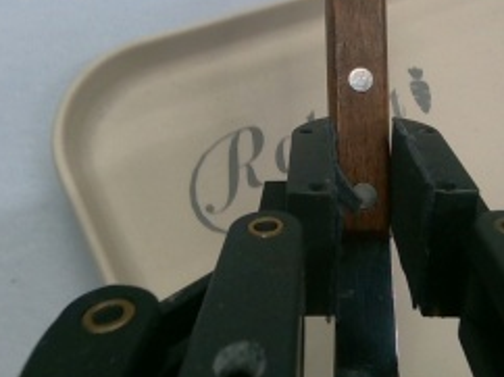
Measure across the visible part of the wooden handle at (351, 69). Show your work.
Actual size ≈ 1.3 cm
Edges: (327, 70), (385, 68)
Size in the image = √((385 − 327)² + (70 − 68)²) = 58 px
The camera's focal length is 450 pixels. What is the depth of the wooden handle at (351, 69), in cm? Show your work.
Depth = focal length × actual size ÷ size in the image = 450 × 1.3 ÷ 58 = 10.1 cm
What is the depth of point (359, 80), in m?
0.10
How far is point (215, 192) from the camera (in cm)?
14.0
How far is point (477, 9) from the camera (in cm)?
20.5
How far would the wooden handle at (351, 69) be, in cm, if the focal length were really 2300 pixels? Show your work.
Depth = focal length × actual size ÷ size in the image = 2300 × 1.3 ÷ 58 = 51.6 cm
